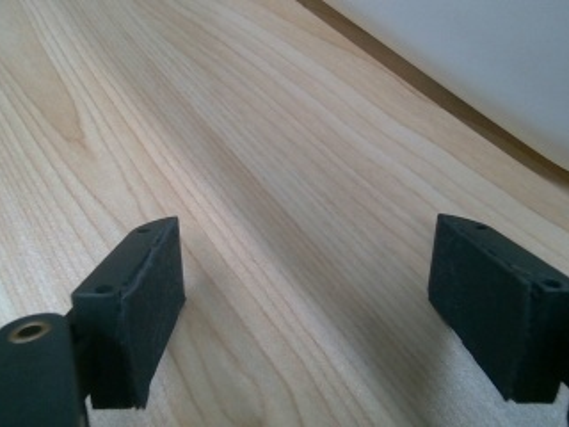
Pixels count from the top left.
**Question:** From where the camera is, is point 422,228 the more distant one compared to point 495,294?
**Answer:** Yes

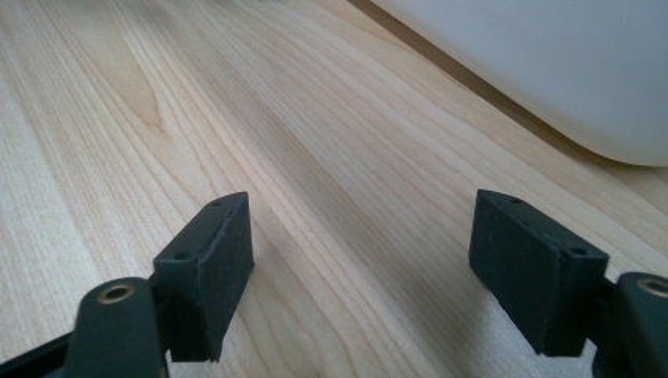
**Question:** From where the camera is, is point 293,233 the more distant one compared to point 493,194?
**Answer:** Yes

